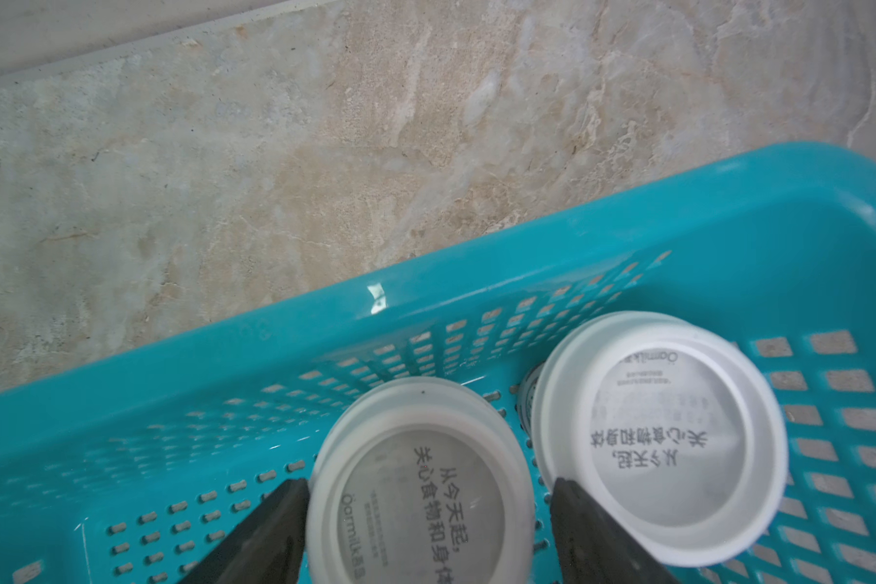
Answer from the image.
finger-to-yogurt cup at 423,505 gap ... 11 mm
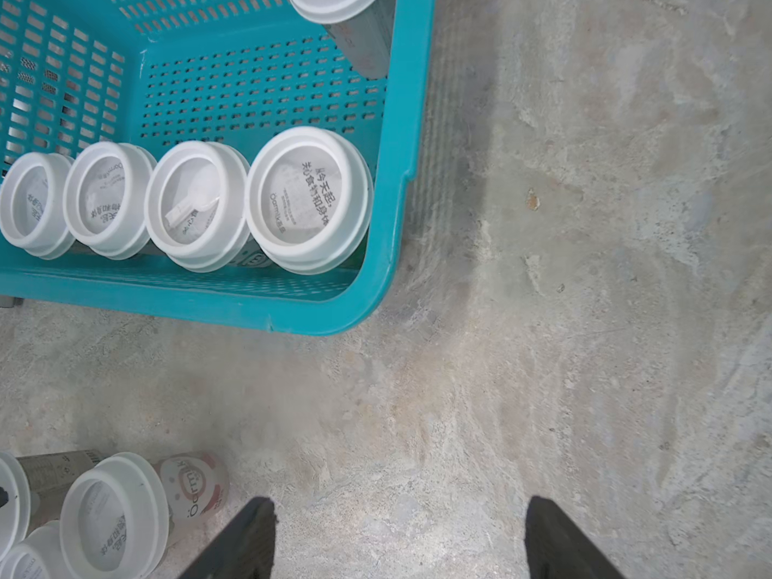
finger-to-teal basket at 148,52 gap ... 447 mm
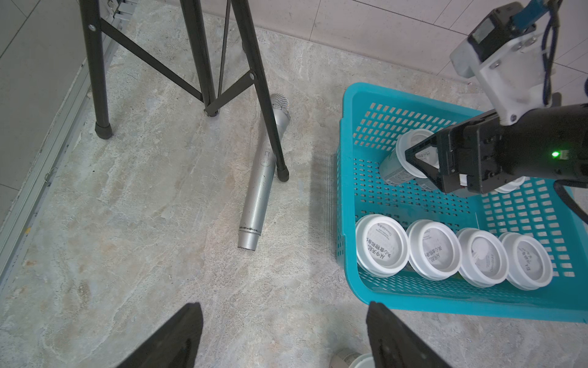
finger-to-grey microphone at 264,161 gap ... 224 mm
